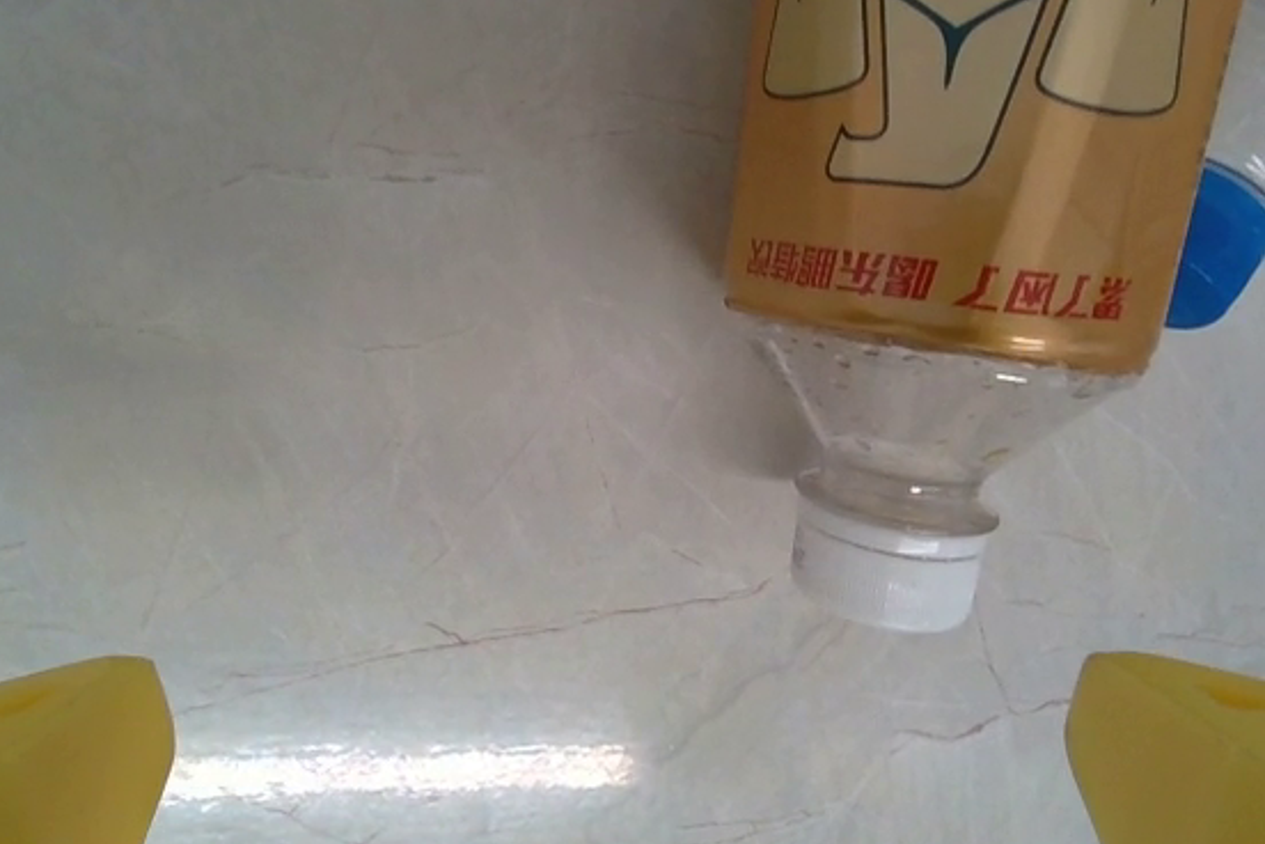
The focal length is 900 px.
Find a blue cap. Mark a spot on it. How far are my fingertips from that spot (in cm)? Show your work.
Where the fingertips would meet: pixel (618, 703), depth ≈ 9.3 cm
Blue cap: pixel (1236, 221), depth ≈ 15.1 cm
Ahead = object depth - fingertip depth = 15.1 - 9.3 = 5.8 cm
Right of the fingertips ≈ 10.5 cm
Down from the fingertips ≈ -5.9 cm
Total distance = √(ahead² + right² + down²) = √(5.8² + 10.5² + (-5.9)²) = 13.4 cm
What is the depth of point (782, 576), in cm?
18.1
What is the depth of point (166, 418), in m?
0.136
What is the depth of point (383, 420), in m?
0.147
